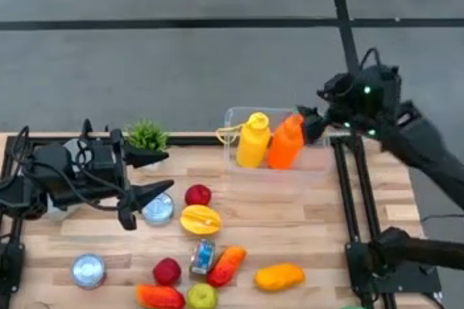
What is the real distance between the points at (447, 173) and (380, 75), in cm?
19.7
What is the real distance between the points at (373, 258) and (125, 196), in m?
0.581
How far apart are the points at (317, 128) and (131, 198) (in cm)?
40.6
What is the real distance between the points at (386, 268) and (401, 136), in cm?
36.0
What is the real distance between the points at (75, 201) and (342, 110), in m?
0.530
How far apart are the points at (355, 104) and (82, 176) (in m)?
0.534
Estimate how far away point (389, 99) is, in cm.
72.3
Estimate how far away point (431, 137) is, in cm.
69.7
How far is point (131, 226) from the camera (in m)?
0.695
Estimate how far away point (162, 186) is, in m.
0.714
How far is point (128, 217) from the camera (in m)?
0.668
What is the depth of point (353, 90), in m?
0.806
